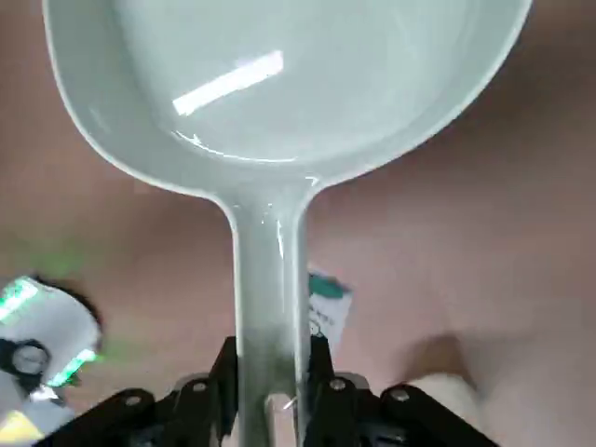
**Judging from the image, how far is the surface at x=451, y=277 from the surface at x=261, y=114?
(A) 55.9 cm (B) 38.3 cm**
B

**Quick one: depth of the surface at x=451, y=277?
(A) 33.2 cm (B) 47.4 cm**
B

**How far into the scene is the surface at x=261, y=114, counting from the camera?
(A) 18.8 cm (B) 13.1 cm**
A

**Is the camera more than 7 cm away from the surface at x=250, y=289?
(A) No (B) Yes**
B

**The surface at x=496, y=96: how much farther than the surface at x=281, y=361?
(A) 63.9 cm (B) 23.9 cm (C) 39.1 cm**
B

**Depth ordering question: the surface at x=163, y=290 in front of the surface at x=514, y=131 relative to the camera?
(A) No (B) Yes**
A

